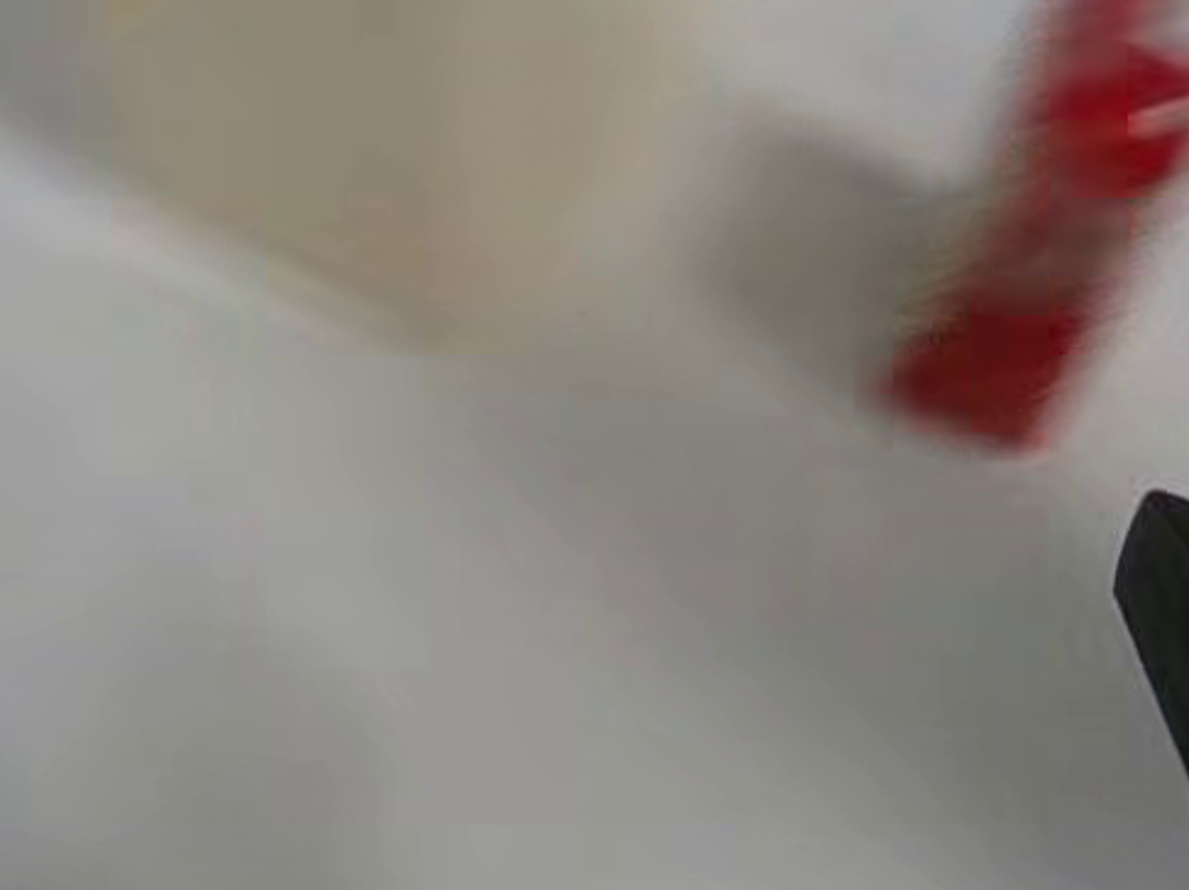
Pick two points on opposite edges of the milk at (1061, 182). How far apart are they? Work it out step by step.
Physical span ~ 2.8 cm
Endpoints: (997, 150), (1154, 229)
Span in pixels = sqrt((1154 - 997)**2 + (229 - 150)**2) = 176 px
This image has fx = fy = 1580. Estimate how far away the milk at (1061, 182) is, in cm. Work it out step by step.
Depth = focal length * physical span / span in pixels = 1580 * 2.8 / 176 = 25.1 cm
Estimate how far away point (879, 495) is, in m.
0.313
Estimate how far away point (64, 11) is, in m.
0.375
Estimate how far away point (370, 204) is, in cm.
29.6
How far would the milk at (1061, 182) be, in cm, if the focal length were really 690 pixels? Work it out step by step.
Depth = focal length * physical span / span in pixels = 690 * 2.8 / 176 = 11.0 cm
